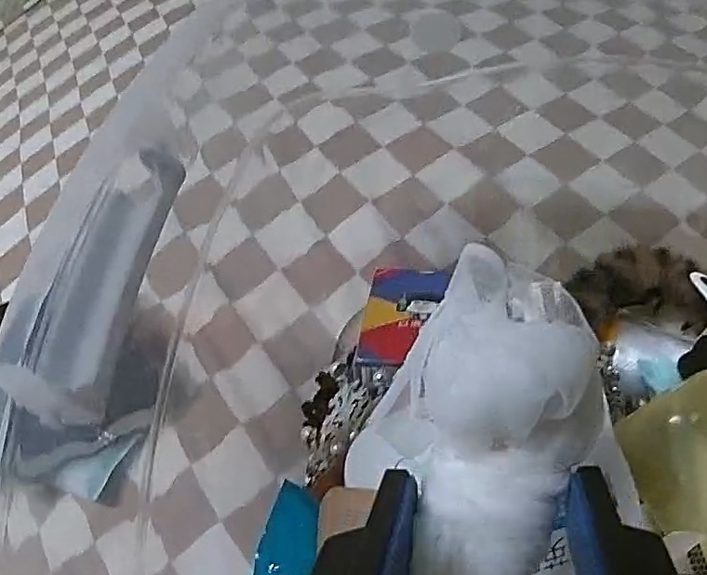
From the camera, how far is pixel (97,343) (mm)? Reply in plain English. I'd say 149 mm.
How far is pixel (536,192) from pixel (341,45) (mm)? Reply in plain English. About 213 mm apart.
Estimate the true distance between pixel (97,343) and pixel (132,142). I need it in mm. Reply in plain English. Somewhere around 59 mm.
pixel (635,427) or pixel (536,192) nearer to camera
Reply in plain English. It's pixel (635,427).
